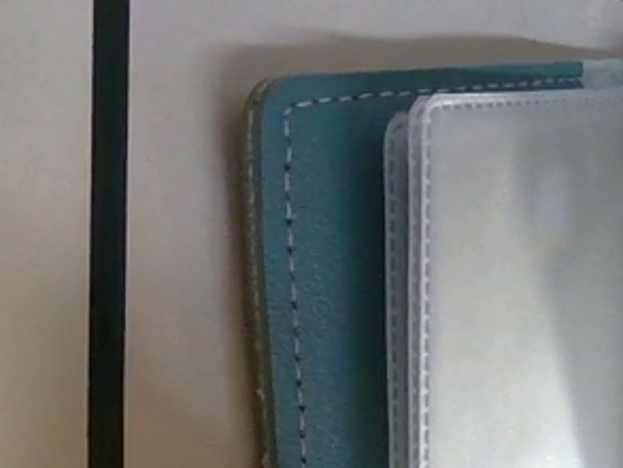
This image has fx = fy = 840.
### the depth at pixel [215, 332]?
In camera coordinates, pixel [215, 332] has a depth of 9.0 cm.

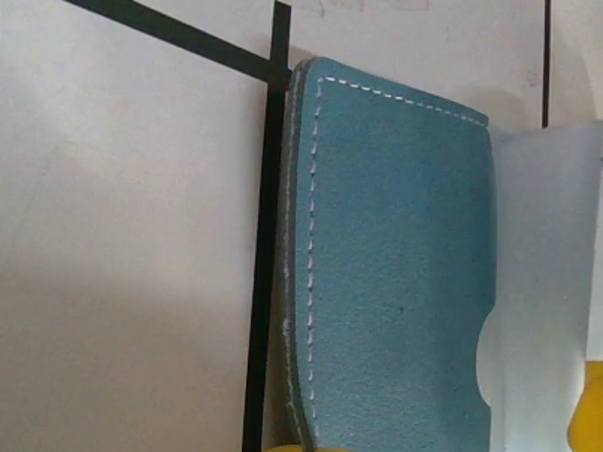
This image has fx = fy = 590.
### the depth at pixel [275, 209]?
In camera coordinates, pixel [275, 209] has a depth of 9.8 cm.

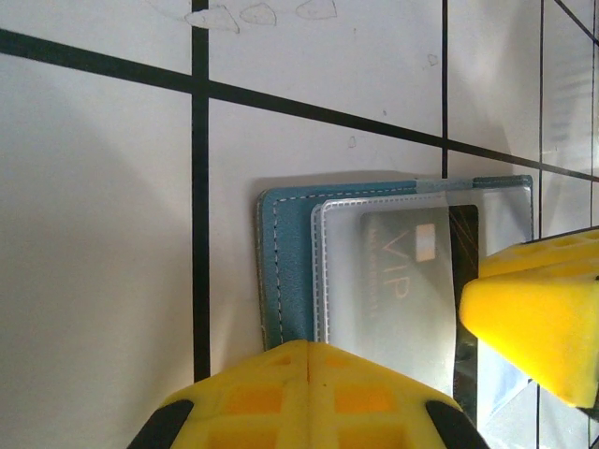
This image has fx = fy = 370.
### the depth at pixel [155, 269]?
In camera coordinates, pixel [155, 269] has a depth of 7.5 cm.

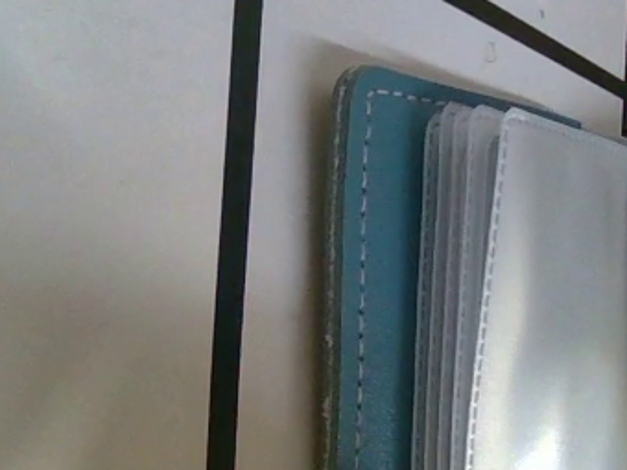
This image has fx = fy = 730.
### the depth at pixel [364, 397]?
In camera coordinates, pixel [364, 397] has a depth of 9.4 cm.

